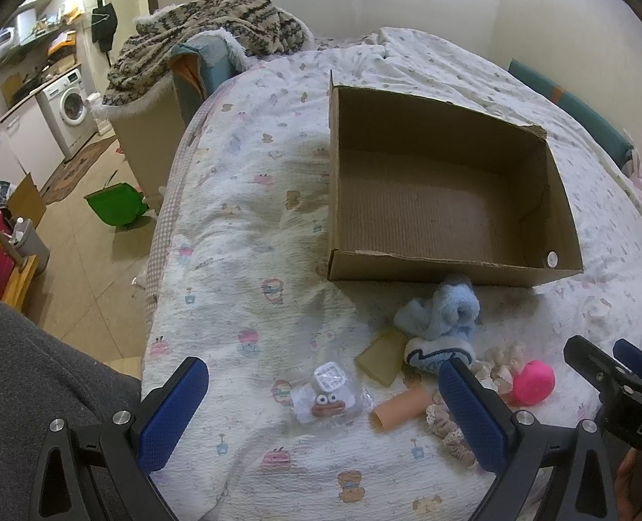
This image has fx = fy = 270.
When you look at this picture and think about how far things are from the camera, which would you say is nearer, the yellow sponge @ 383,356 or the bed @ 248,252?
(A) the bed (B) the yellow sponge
(B)
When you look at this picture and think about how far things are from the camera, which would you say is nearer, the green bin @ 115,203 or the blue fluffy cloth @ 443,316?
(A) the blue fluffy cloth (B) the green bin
(A)
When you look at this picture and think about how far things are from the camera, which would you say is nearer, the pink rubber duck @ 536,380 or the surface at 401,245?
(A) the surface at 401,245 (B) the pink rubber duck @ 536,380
(B)
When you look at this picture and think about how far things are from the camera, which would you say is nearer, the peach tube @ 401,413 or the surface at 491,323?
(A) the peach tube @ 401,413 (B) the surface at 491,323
(A)
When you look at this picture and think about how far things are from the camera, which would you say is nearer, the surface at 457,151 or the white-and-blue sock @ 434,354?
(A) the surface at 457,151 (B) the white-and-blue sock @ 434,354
(B)
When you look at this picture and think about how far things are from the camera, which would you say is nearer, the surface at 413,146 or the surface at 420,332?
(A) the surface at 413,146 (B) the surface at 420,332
(B)
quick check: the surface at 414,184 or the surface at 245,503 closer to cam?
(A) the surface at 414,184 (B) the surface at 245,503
(B)
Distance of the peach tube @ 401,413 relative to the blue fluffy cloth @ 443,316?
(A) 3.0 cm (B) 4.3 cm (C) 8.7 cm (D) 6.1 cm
(C)
